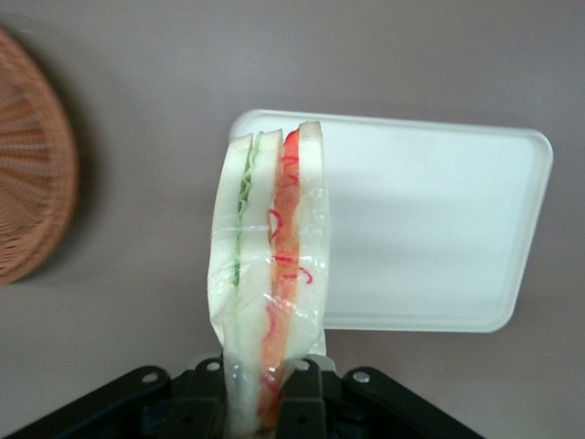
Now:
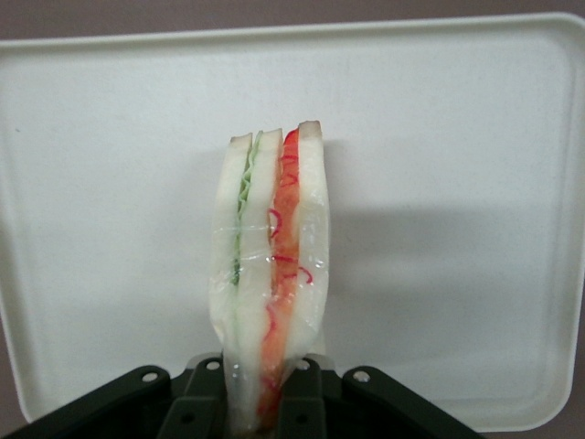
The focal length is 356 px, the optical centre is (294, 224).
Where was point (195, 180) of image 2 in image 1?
[346, 189]
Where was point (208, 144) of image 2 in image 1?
[357, 171]
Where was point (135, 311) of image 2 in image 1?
hidden
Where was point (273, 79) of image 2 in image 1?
[397, 142]
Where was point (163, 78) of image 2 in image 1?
[340, 134]
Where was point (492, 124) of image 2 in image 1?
[498, 177]
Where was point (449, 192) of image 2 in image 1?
[472, 209]
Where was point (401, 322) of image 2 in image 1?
[437, 273]
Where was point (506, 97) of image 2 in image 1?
[507, 165]
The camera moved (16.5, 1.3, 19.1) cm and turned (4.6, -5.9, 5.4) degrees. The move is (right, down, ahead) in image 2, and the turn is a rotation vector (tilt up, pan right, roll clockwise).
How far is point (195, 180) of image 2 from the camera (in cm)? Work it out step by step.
Match in image 1: (346, 189)
Lens distortion: small
Without the rotation = (346, 189) rotated by (-4.6, 5.9, -5.4) degrees = (381, 211)
Shift in x = 381 - 195 = 186 px
Pixels from centre = 381 - 294 = 87 px
Depth = (focal length · move right - pixels from centre · move ahead) / shift = (356 · 16.5 - 87 · 19.1) / 186 = (5874 - 1661.7) / 186 = 4212.3 / 186 = 22.6 cm
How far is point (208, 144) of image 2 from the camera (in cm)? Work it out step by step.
Match in image 1: (357, 171)
Lens distortion: small
Without the rotation = (357, 171) rotated by (-4.6, 5.9, -5.4) degrees = (391, 192)
Shift in x = 391 - 208 = 183 px
Pixels from centre = 391 - 294 = 97 px
Depth = (focal length · move right - pixels from centre · move ahead) / shift = (356 · 16.5 - 97 · 19.1) / 183 = (5874 - 1852.7) / 183 = 4021.3 / 183 = 22.0 cm
